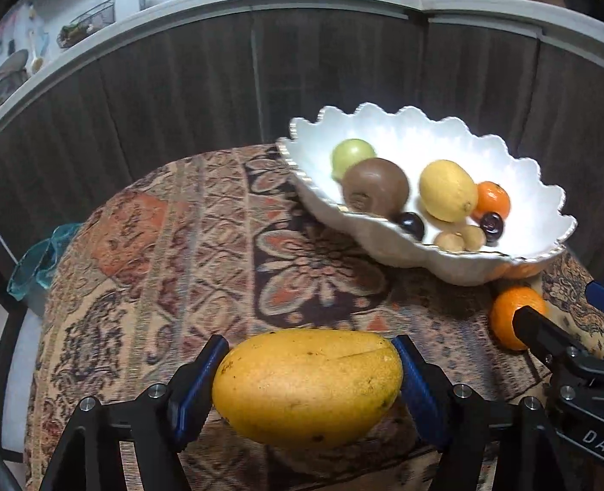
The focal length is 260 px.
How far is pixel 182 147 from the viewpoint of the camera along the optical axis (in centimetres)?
62.8

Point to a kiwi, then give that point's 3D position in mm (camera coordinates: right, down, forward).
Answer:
(374, 185), at (54, -45, 188)

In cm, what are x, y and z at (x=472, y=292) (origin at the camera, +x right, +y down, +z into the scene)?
(13.0, 3.3, 16.9)

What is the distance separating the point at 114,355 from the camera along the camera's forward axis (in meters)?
0.137

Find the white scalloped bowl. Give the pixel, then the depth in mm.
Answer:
[527,200], 201 mm

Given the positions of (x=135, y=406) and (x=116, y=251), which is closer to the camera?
(x=135, y=406)

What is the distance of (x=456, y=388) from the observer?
0.065 metres

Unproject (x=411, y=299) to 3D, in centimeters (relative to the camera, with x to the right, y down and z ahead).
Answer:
(7.6, 3.7, 17.1)

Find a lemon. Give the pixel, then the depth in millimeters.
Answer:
[447, 189], 186 millimeters

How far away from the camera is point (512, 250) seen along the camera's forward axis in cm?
18.5

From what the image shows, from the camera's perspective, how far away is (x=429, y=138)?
0.981 feet

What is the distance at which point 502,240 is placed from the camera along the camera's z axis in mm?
198

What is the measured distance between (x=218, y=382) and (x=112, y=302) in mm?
151

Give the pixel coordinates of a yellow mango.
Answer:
(304,390)

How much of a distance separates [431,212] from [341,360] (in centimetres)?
17.6

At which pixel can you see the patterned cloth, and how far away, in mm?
(183, 243), 218 mm

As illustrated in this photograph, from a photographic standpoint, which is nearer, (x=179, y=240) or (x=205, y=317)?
(x=205, y=317)

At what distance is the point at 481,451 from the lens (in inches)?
1.50

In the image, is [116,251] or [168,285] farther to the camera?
[116,251]

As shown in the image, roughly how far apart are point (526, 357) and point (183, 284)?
0.260 m

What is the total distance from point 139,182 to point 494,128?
627mm

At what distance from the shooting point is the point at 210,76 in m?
0.520
